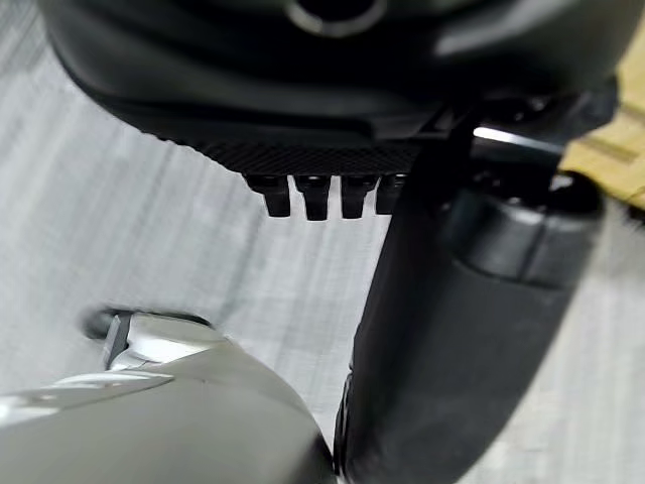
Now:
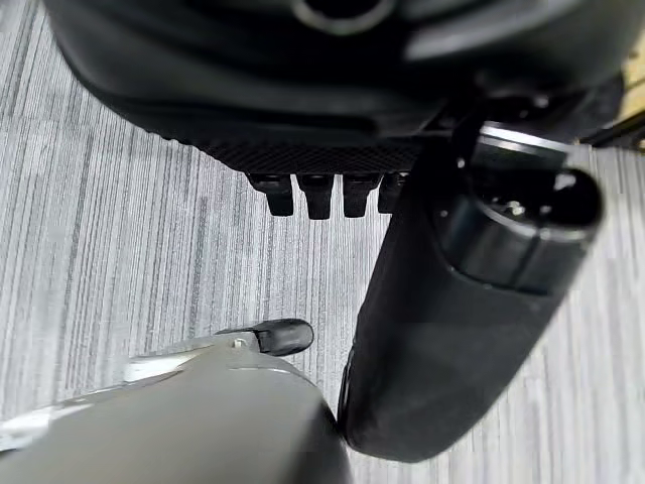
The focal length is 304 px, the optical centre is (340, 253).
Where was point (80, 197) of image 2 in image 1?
[155, 183]
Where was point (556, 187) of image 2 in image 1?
on the gripper
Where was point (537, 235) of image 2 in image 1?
on the gripper
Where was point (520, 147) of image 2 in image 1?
moved
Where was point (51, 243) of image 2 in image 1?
[120, 219]
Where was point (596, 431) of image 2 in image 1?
out of view
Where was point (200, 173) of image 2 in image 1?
hidden
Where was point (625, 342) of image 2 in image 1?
out of view
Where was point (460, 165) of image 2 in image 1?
on the gripper
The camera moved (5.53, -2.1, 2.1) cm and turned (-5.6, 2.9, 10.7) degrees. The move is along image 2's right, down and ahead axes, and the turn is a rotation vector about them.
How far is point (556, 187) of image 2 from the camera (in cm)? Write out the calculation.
Match in image 1: it moves with the camera, so can't triangulate
Depth ~ 4.5 cm
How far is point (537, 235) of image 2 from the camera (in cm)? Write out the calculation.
Match in image 1: it moves with the camera, so can't triangulate
Depth ~ 4.0 cm
